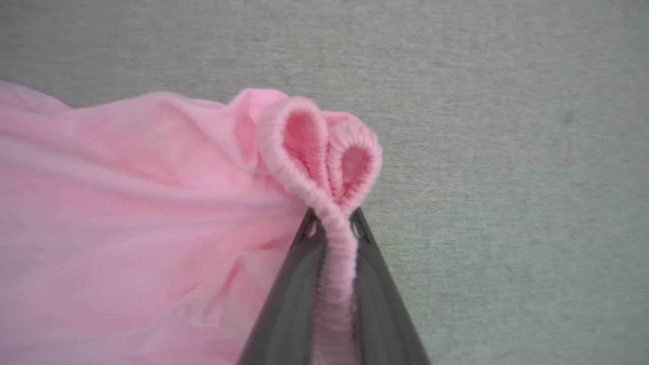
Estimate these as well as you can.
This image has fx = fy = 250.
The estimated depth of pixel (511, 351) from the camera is 13.1 cm.
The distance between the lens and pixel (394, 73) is 12.3 cm.
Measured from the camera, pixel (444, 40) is 12.6 cm away.
